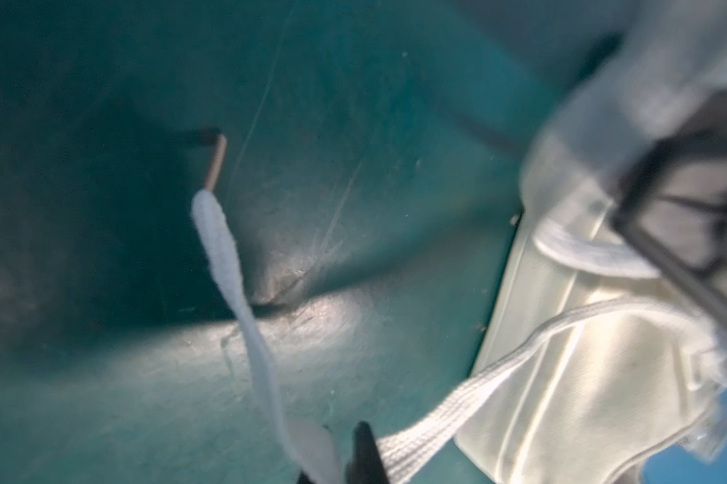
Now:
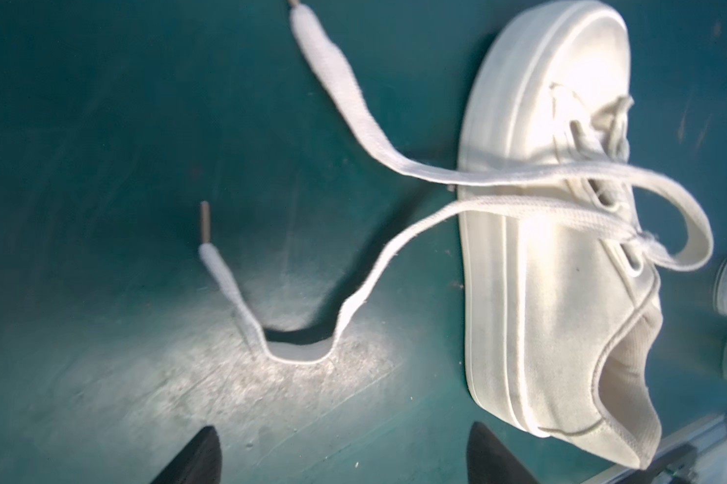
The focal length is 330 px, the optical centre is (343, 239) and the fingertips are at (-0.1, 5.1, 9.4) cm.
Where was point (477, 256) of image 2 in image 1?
[516, 307]
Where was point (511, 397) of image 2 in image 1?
[503, 459]
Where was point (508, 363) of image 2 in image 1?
[515, 429]
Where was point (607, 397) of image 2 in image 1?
out of view
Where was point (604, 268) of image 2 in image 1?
[666, 376]
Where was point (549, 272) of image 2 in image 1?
[600, 357]
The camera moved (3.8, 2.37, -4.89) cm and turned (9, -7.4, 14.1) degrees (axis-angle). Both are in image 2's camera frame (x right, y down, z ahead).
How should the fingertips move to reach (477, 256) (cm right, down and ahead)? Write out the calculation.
Match in image 1: (516, 307)
Lens distortion: small
With the camera's turn undone = (516, 307) rotated by (-9, 7.4, -14.1) degrees = (602, 315)
Parallax in x = 602 - 477 = 125 px
Pixels from centre = 602 - 343 = 259 px
Depth = (focal length * move right - pixels from centre * move ahead) / parallax = (330 * 3.8 - 259 * (-4.89)) / 125 = (1254 - (-1266.51)) / 125 = 2520.51 / 125 = 20.2 cm
Right of the camera = (x - centre x) * depth / focal length = (477 - 343) * 20.2 / 330 = 8.2 cm
Down from the camera = (y - centre y) * depth / focal length = (256 - 239) * 20.2 / 330 = 1.0 cm
Offset = (right, down, depth) - fingertips = (8.2, 1.0, 20.2) - (-0.1, 5.1, 9.4) = (8.3, -4.1, 10.8) cm
Between the fingers? no
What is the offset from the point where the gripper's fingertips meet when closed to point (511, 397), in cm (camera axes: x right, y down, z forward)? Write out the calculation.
Match in image 1: (503, 459)
Lens distortion: small
With the camera's turn undone = (503, 459) rotated by (-9, 7.4, -14.1) degrees = (654, 505)
Parallax in x = 654 - 511 = 143 px
Pixels from centre = 654 - 343 = 311 px
Depth = (focal length * move right - pixels from centre * move ahead) / parallax = (330 * 3.8 - 311 * (-4.89)) / 143 = (1254 - (-1520.79)) / 143 = 2774.79 / 143 = 19.4 cm
Right of the camera: about 9.9 cm
Down from the camera: about 8.7 cm
Offset = (right, down, depth) - fingertips = (9.9, 8.7, 19.4) - (-0.1, 5.1, 9.4) = (10.0, 3.6, 10.0) cm
Between the fingers? no
